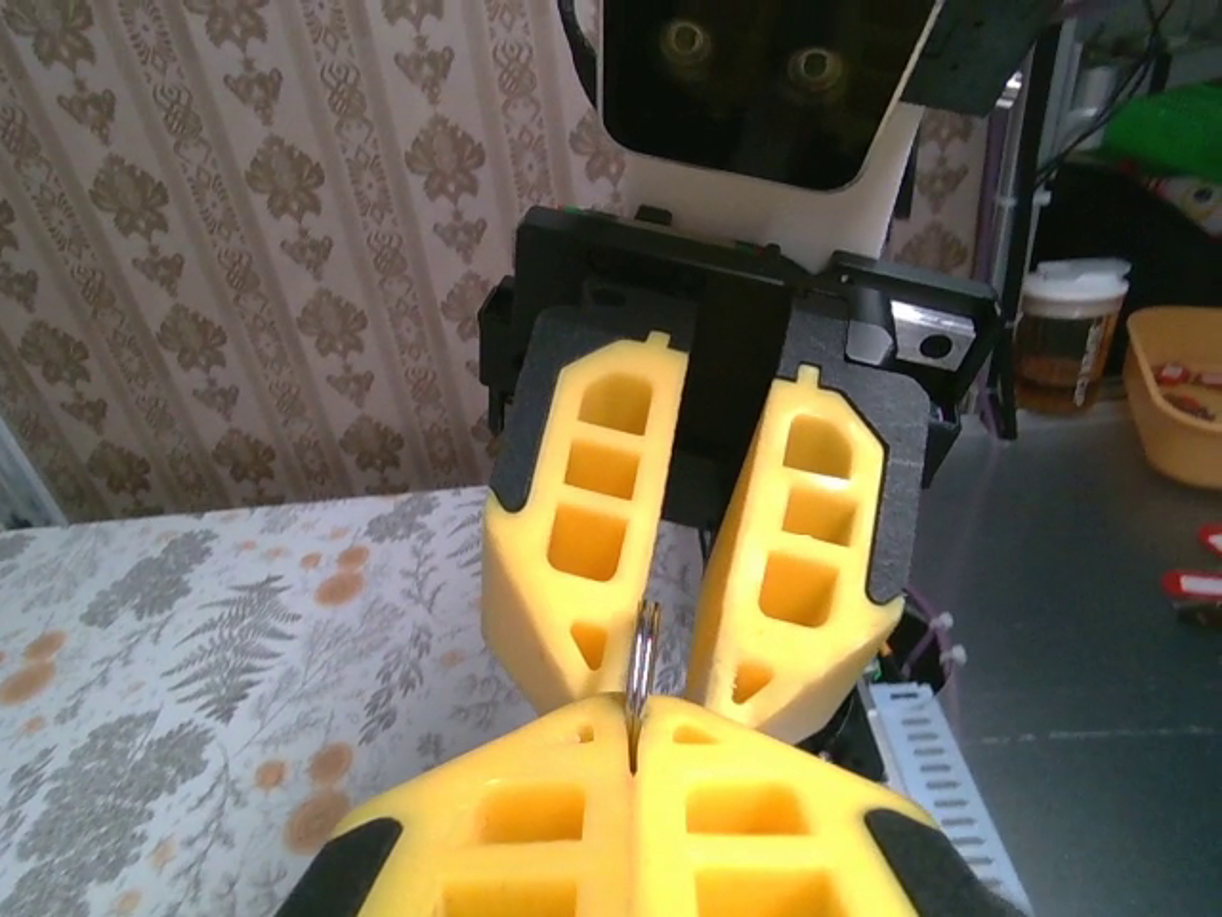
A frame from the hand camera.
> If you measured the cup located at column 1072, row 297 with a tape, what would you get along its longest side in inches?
Approx. 5.6in.
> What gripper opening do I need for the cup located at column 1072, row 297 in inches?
Approx. 3.3in.
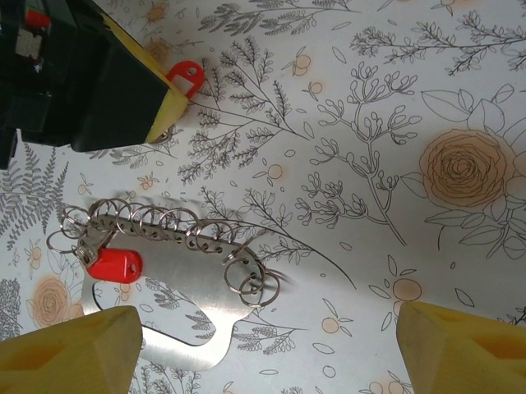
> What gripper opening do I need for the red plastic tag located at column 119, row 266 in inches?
Approx. 0.9in.
